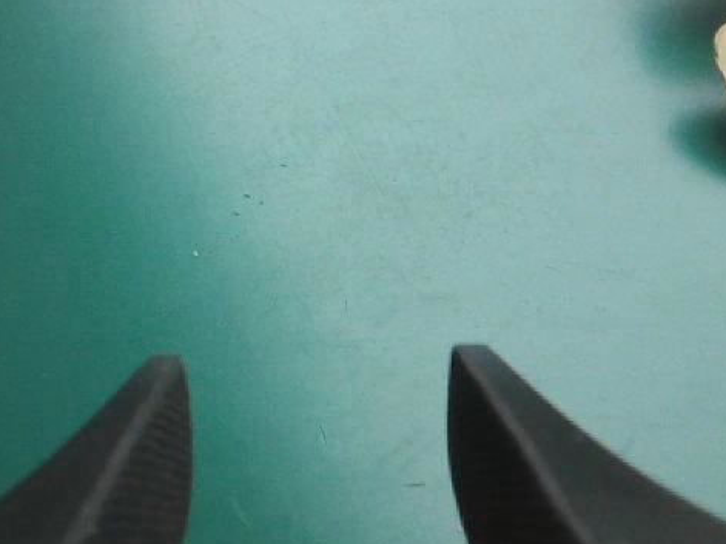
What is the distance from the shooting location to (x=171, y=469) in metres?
0.107

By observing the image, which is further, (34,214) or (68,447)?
(34,214)

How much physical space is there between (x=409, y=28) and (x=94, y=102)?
0.219 m

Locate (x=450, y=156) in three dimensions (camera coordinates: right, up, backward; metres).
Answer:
(0.053, 0.071, -0.464)

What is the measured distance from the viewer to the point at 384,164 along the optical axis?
46.4 cm

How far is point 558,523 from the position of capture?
0.253ft

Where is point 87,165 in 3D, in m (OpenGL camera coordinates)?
(-0.178, 0.068, -0.478)

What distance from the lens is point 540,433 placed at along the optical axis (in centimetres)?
9.2

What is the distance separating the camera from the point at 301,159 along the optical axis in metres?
0.470

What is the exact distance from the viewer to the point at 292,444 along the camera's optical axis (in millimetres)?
399

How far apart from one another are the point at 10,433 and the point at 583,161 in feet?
1.171

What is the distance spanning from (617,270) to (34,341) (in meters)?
0.327

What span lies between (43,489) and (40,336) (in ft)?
1.252

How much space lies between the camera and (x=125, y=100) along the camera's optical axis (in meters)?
0.498

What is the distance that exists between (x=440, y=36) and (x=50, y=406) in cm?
33.1

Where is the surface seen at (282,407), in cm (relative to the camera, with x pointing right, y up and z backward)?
(-4.2, -7.1, -40.7)

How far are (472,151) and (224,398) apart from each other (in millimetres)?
206

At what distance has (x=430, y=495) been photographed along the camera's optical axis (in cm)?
38.6

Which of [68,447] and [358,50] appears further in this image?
[358,50]

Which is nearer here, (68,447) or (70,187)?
(68,447)

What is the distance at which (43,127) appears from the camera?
1.619ft
